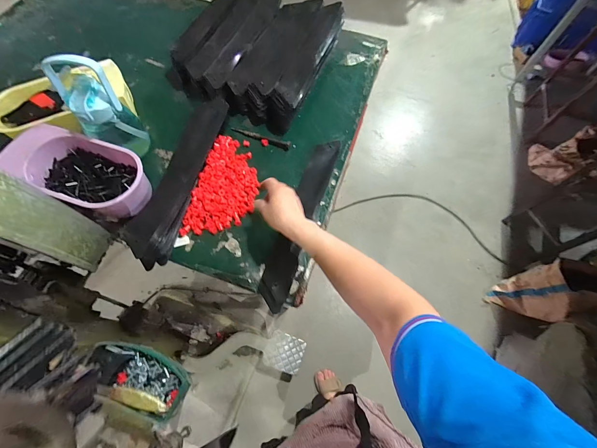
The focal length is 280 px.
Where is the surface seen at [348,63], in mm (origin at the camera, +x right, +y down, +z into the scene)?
(146, -476, 825)

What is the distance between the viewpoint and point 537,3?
1.816 meters

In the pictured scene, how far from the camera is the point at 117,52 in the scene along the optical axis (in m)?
0.865

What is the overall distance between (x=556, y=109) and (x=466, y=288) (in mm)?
1076

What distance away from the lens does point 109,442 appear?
37.6 cm

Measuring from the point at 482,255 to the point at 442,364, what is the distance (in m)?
1.335

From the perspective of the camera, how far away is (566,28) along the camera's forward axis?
4.859 ft

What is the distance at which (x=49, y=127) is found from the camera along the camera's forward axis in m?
0.622

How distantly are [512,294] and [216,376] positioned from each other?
1323 mm

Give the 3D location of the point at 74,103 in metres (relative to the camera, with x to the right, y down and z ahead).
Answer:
(-0.438, -0.236, 0.546)

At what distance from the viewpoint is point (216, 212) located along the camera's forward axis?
2.016 ft

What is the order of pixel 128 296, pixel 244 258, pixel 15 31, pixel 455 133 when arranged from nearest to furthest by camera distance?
1. pixel 244 258
2. pixel 15 31
3. pixel 128 296
4. pixel 455 133

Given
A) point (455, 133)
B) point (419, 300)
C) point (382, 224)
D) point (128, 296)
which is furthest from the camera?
point (455, 133)

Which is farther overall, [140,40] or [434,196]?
[434,196]

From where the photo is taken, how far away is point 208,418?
1.079 meters

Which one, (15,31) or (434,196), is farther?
(434,196)

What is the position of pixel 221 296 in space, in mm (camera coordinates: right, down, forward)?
(-368, 350, 1341)

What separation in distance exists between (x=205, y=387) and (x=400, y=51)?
224.9cm

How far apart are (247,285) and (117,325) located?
0.547m

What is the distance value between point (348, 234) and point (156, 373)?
1.230m

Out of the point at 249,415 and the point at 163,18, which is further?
the point at 249,415

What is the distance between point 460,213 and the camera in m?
1.465

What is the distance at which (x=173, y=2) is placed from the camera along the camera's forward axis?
0.968m
